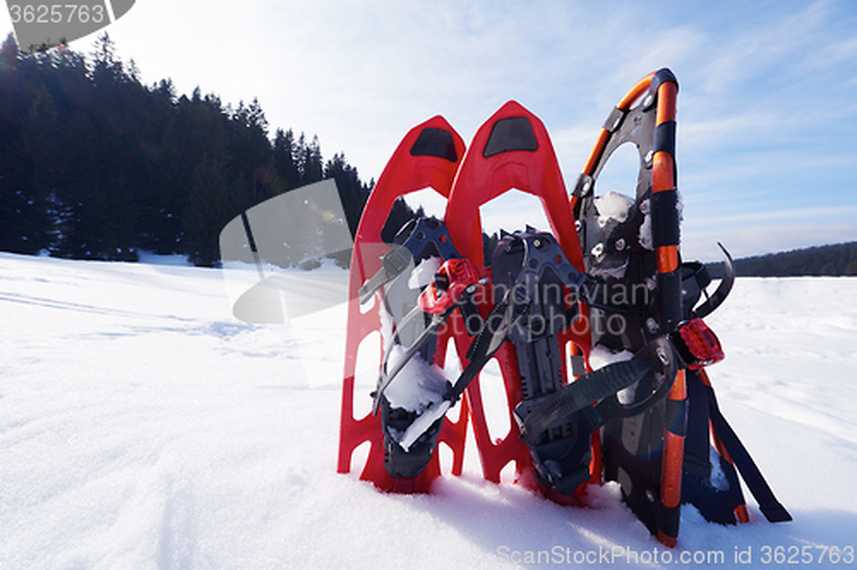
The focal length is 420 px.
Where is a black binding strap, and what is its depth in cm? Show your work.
Position in the image: (746, 464)
Endpoints: (707, 387), (780, 521)
Apparent size = √((780 − 707)² + (521 − 387)²) = 153 px
Physical size ≈ 22.0 cm
Distance from the camera = focal length × physical size / apparent size = 420 × 22.0 / 153 = 60.4 cm
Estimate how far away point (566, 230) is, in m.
0.724
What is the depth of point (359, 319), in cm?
72.7
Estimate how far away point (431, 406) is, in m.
0.593
